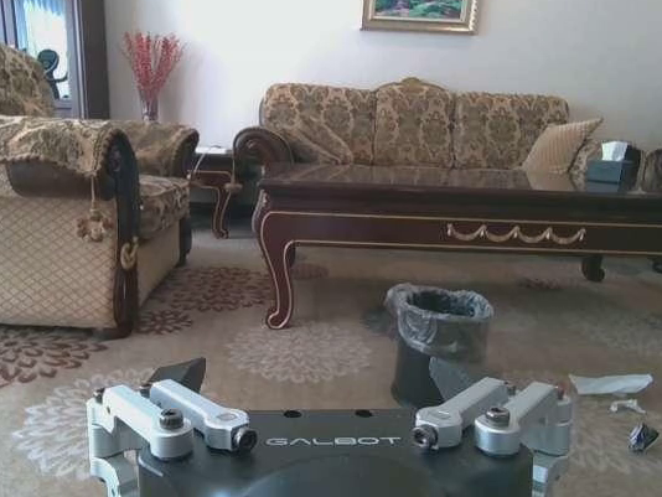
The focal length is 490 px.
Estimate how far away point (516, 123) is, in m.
3.191
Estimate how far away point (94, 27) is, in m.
3.176
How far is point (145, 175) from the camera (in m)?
2.054
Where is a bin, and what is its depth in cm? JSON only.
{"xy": [439, 342], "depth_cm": 112.6}
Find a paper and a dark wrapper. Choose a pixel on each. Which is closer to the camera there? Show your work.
Paper: pixel (609, 384), depth ≈ 129.9 cm
Dark wrapper: pixel (641, 438), depth ≈ 105.5 cm
Compare the depths: 105.5 < 129.9
Closer: dark wrapper
